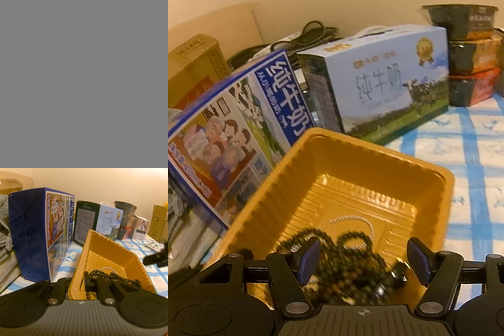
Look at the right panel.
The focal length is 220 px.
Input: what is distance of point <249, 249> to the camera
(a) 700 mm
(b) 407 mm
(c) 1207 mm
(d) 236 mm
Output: d
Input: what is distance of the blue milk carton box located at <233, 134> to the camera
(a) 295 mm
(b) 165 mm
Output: a
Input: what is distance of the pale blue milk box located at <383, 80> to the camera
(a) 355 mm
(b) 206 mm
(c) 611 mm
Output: a
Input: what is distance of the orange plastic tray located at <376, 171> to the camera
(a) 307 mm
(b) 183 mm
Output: a
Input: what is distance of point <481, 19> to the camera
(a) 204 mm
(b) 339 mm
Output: b
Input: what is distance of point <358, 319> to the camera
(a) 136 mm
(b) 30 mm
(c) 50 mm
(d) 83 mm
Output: c
